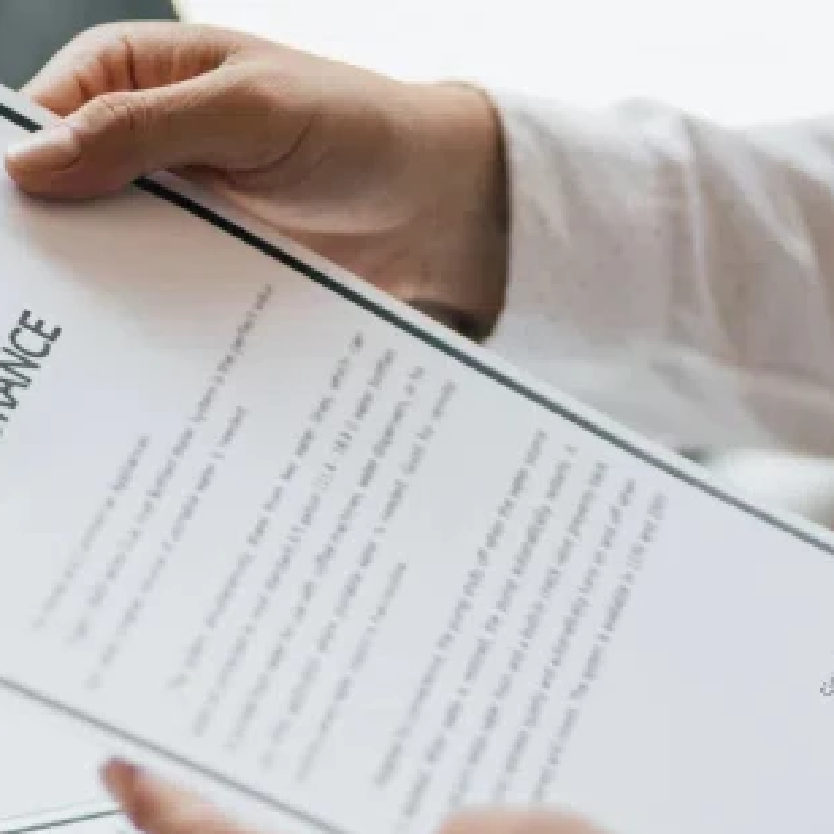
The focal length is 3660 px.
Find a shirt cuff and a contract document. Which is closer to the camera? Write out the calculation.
Shirt cuff: at (583, 231), depth ≈ 106.8 cm
Contract document: at (334, 556), depth ≈ 82.9 cm
Depths: 82.9 < 106.8
Answer: contract document
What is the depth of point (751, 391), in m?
1.109
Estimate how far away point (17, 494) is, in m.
0.811
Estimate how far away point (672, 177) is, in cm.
108.9
